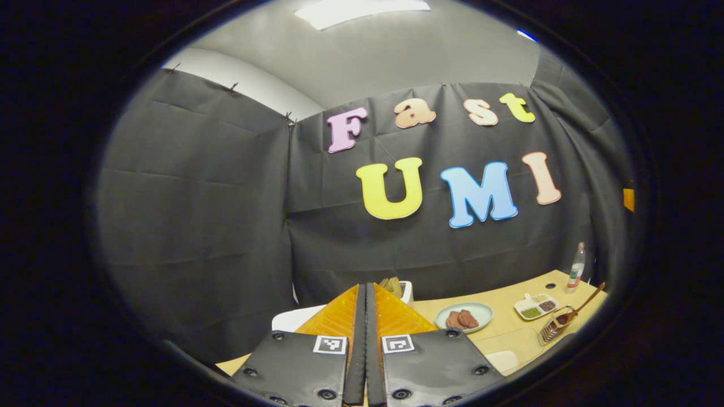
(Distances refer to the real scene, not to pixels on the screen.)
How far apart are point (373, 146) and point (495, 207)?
0.78 meters

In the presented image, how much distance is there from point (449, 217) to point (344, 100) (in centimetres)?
312.3

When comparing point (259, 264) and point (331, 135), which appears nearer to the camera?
point (259, 264)

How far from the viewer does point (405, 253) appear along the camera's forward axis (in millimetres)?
852

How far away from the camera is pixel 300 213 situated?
1129 mm

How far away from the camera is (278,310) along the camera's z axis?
0.85 meters

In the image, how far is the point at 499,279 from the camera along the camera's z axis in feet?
2.01

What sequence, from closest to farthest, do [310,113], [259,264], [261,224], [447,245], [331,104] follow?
1. [447,245]
2. [259,264]
3. [261,224]
4. [310,113]
5. [331,104]

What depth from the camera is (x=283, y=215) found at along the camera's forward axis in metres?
1.14

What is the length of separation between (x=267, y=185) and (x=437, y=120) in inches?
45.37

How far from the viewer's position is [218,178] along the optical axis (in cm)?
73.9

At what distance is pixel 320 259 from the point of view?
39.83 inches

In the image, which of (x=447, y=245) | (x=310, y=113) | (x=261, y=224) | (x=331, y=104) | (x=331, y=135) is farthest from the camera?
(x=331, y=104)

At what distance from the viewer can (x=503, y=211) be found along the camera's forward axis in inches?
26.12

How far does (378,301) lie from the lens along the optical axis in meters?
0.12

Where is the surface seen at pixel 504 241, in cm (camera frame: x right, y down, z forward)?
(67.0, 19.0, 63.9)

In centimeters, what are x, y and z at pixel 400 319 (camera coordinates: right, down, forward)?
(2.4, 8.1, 9.0)

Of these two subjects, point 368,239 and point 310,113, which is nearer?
point 368,239

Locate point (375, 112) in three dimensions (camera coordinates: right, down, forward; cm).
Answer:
(9.1, -71.6, 106.6)

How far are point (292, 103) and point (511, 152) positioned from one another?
110.02 inches

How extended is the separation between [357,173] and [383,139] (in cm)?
28.3

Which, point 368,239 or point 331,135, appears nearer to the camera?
point 368,239

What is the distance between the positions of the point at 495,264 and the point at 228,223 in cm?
136.3
